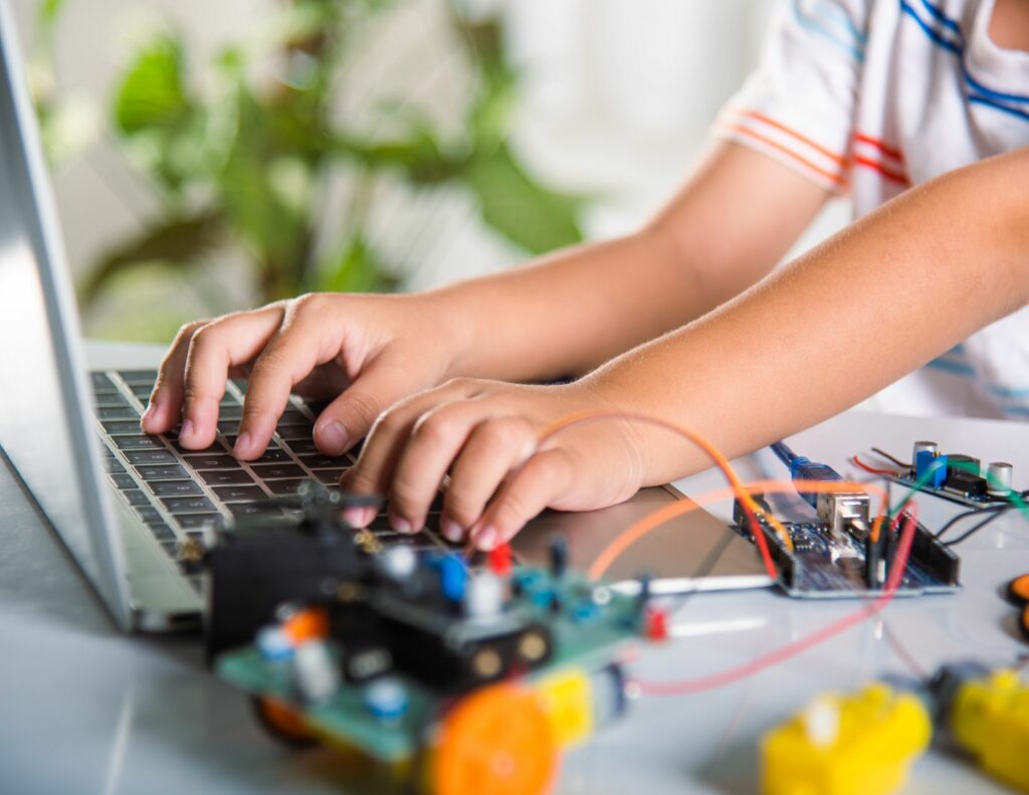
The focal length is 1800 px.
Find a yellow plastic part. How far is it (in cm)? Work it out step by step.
Position in the image: (568, 705)
Edge pixels: (562, 670), (575, 744)
Span in the image = √((575 - 562)² + (744 - 670)²) = 75 px
Physical span ≈ 1.8 cm
Depth = focal length × physical span / span in the image = 1800 × 1.8 / 75 = 43.2 cm
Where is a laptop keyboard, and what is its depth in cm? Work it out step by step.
Position in the image: (213, 468)
Edge pixels: (101, 437), (435, 521)
Span in the image = √((435 - 101)² + (521 - 437)²) = 344 px
Physical span ≈ 12.1 cm
Depth = focal length × physical span / span in the image = 1800 × 12.1 / 344 = 63.3 cm
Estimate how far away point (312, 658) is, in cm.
42.6
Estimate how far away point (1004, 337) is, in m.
0.838
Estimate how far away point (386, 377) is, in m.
0.669
